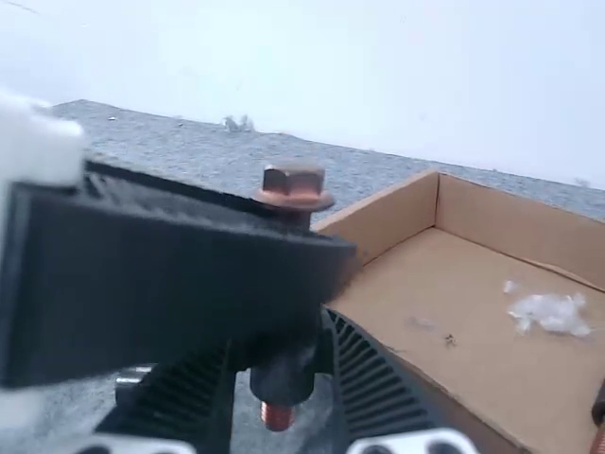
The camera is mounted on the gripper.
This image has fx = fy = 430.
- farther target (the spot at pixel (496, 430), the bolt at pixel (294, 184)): The spot at pixel (496, 430).
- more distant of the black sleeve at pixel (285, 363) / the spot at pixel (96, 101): The spot at pixel (96, 101).
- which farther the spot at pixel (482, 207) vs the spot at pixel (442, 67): The spot at pixel (442, 67).
